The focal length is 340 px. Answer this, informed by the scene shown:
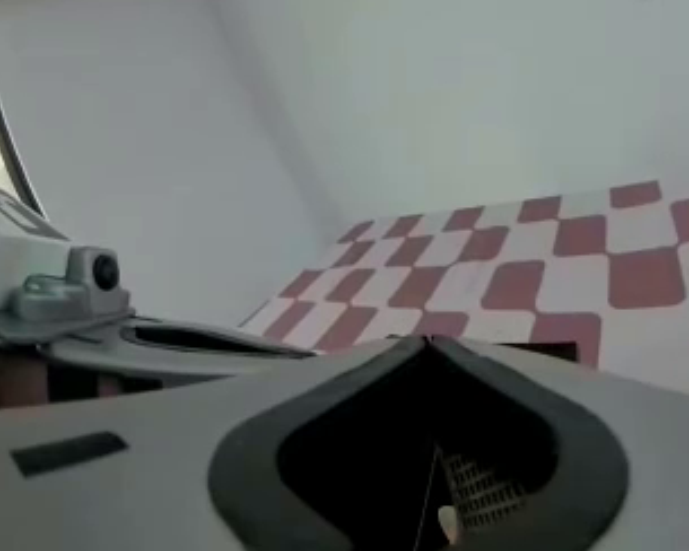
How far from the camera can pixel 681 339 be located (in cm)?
19.3

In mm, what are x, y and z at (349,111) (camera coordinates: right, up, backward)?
(-2, 623, -1226)

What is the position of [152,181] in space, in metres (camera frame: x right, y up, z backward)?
(-0.770, 0.322, -1.291)

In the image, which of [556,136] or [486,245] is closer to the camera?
[486,245]

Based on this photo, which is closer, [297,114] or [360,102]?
[360,102]

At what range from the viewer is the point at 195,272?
56.40 inches

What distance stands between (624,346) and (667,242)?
5.56 inches

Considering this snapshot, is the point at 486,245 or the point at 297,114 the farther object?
the point at 297,114

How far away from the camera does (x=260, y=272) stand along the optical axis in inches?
63.81

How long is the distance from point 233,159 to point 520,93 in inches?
48.93

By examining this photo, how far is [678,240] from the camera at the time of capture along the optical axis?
0.814 feet

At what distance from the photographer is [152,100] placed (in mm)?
1241

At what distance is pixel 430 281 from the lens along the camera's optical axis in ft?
1.507

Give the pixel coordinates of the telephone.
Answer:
(543, 351)

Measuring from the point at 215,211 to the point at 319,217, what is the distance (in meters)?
0.521

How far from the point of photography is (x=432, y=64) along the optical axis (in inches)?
35.49

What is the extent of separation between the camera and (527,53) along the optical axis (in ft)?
2.320

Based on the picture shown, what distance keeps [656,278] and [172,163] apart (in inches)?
60.67
